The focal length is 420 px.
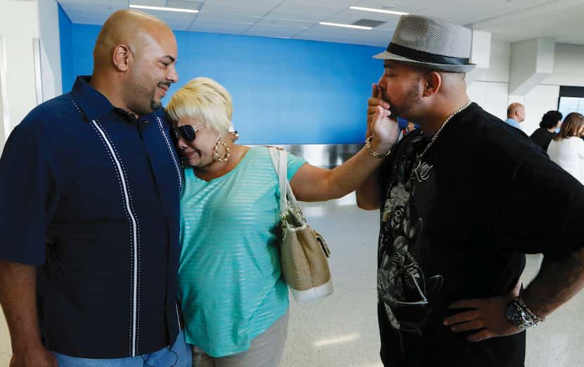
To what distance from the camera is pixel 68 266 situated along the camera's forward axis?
3.83 feet

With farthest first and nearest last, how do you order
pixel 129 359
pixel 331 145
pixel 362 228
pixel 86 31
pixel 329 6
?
pixel 331 145
pixel 86 31
pixel 329 6
pixel 362 228
pixel 129 359

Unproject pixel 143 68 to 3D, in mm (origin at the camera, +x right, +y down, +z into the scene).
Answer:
(-451, -350, 1286)

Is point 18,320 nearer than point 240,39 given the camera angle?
Yes

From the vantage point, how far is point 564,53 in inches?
402

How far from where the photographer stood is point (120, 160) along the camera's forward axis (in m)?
1.21

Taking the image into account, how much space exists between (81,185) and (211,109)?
1.61ft

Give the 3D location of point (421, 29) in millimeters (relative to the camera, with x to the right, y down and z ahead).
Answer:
(381, -452, 1240)

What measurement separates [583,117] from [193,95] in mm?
4617

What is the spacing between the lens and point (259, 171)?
57.8 inches

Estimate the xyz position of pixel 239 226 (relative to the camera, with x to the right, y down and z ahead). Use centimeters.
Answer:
(-17, 14, 140)

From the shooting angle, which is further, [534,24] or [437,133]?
[534,24]

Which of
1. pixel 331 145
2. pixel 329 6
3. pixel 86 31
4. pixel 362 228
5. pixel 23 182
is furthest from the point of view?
pixel 331 145

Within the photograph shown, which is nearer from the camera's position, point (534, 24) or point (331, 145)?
point (534, 24)

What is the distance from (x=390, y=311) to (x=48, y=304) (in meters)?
1.02

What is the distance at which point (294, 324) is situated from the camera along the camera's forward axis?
301cm

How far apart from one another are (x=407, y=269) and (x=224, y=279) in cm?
59

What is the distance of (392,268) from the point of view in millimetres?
1334

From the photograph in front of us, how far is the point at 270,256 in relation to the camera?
1.50 m

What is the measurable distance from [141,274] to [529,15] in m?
8.43

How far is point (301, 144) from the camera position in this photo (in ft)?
32.6

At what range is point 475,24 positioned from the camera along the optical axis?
8.32m

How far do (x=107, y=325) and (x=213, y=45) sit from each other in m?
8.78
